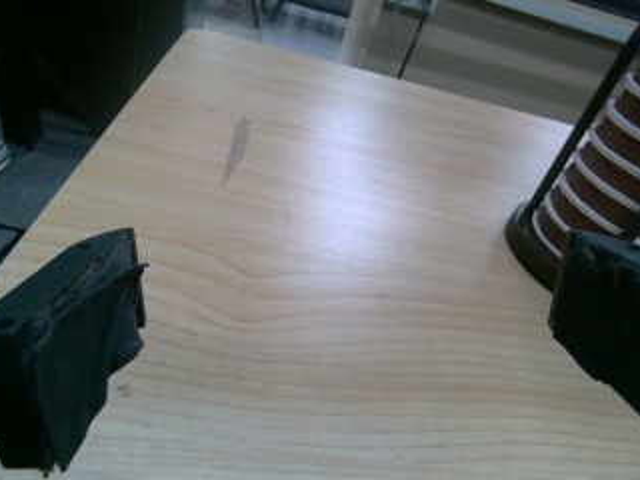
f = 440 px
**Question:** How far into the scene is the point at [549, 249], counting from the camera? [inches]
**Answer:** 9.6

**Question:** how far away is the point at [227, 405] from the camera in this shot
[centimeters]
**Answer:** 13.7

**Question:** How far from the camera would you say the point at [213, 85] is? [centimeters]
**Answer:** 33.7

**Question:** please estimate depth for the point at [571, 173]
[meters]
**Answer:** 0.241

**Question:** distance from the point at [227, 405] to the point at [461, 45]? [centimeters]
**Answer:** 168.1

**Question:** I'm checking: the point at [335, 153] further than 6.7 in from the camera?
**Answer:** Yes.

